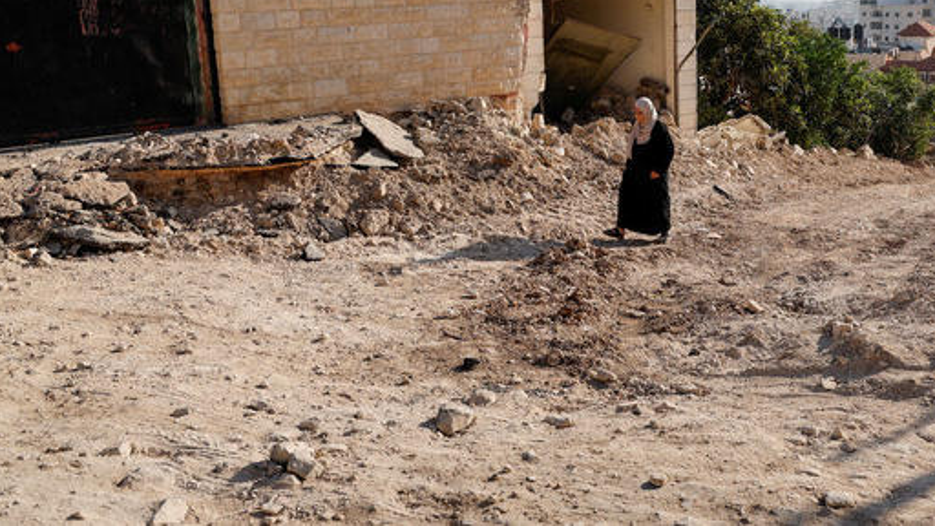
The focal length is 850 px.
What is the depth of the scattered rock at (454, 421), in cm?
372.9
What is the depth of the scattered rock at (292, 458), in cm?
321.3
